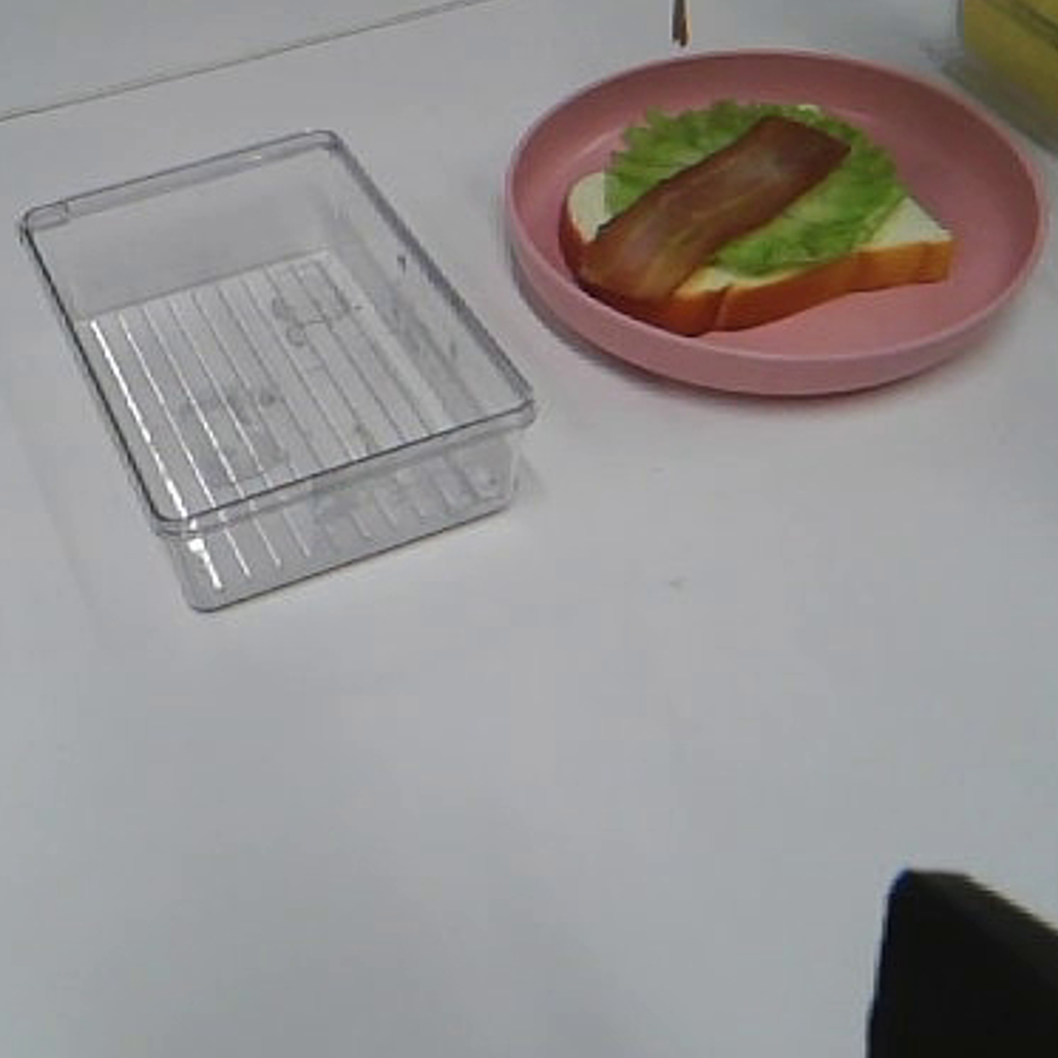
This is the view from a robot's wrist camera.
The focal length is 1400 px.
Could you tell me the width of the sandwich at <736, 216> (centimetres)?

13.6 centimetres

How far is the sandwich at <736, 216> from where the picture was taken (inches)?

21.6 inches

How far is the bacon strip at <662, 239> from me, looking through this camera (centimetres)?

54.1 centimetres

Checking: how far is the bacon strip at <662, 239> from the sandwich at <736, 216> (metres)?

0.032 metres

